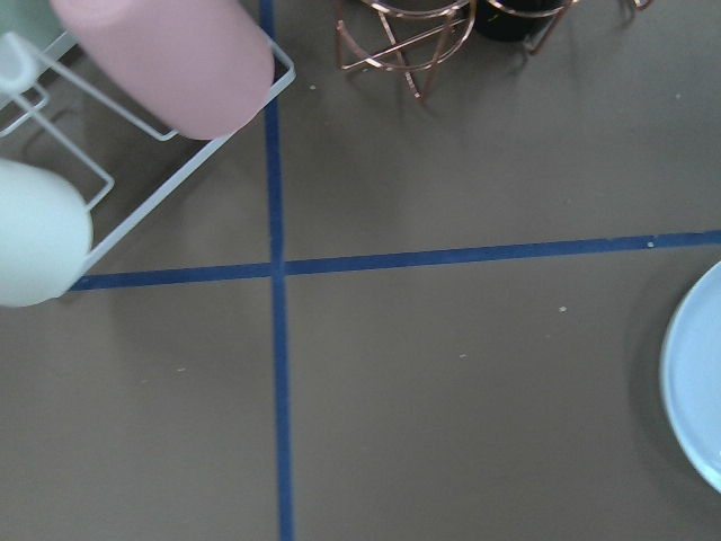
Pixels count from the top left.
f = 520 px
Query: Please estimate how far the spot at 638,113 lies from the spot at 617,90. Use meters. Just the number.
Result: 0.022
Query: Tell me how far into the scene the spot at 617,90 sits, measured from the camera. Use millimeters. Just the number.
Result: 380
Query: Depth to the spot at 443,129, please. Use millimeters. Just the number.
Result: 375
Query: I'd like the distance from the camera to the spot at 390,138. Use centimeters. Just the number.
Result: 37.4
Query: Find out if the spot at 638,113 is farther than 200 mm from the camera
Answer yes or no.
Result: Yes.
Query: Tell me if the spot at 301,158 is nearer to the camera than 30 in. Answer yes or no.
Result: Yes.
